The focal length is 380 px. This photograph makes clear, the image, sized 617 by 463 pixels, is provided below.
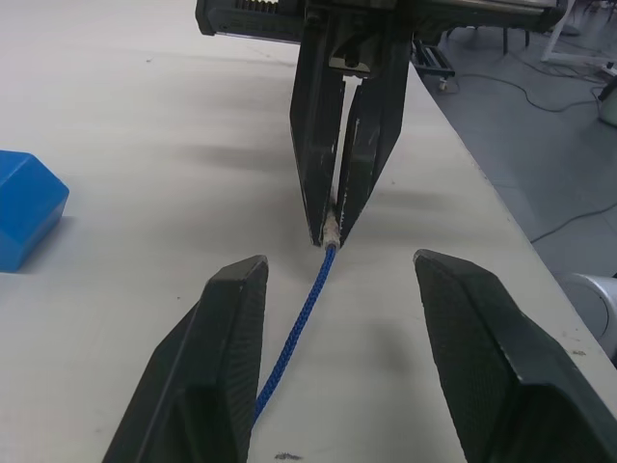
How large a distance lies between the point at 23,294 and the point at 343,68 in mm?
123

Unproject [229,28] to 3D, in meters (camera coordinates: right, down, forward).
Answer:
(-0.027, -0.069, 0.131)

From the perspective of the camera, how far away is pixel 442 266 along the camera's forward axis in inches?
3.22

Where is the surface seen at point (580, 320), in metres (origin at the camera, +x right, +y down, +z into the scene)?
(0.092, 0.031, 0.127)

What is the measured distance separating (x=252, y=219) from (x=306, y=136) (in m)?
0.041

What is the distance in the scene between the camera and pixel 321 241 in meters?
0.124

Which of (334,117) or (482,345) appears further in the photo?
(334,117)

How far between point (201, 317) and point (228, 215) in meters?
0.084

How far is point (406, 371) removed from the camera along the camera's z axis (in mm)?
104

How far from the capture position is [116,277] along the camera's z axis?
0.404ft

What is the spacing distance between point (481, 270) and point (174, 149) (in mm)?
152

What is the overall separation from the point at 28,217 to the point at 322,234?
94mm

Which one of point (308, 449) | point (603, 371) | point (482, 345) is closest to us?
point (482, 345)

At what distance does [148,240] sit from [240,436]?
9.1 centimetres

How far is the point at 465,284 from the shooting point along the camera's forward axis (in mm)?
73

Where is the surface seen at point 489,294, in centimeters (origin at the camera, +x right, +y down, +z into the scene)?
(3.3, 1.2, 7.0)

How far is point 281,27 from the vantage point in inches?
5.06

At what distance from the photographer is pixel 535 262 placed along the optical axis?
14.7 cm

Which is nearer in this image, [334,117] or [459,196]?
[334,117]

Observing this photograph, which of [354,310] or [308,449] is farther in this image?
[354,310]

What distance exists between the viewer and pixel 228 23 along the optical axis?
0.128 metres

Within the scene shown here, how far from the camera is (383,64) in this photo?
12.0 centimetres

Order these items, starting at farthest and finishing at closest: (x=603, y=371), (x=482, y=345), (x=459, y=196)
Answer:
(x=459, y=196)
(x=603, y=371)
(x=482, y=345)
